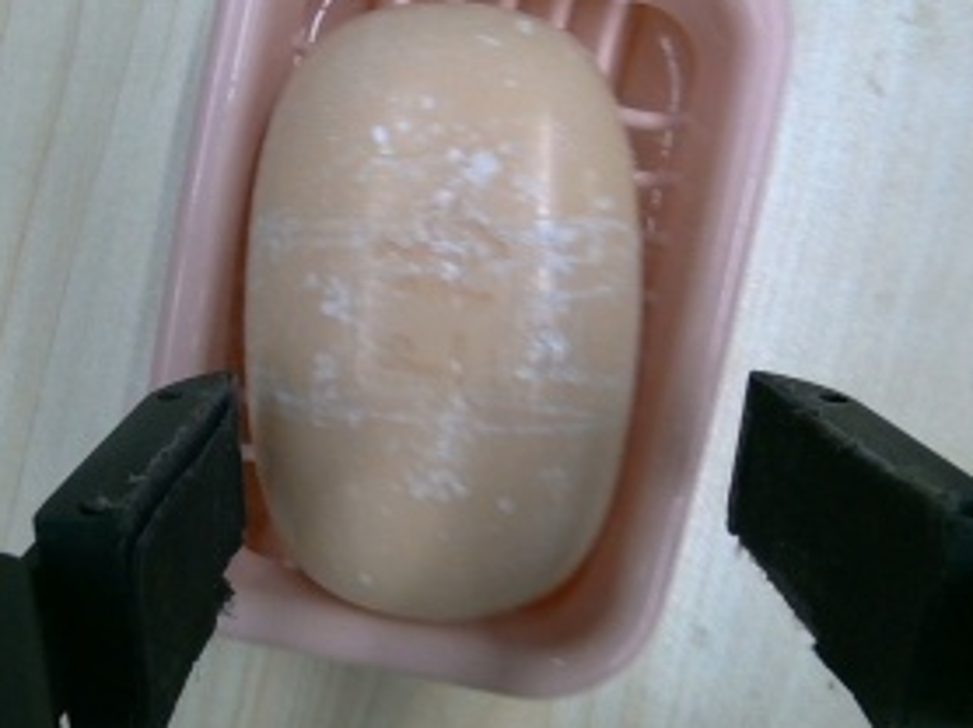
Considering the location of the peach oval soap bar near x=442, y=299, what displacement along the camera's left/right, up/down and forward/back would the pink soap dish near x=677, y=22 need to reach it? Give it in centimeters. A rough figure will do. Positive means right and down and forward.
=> (-4, 5, -2)
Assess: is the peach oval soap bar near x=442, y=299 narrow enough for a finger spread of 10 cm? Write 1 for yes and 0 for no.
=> 1
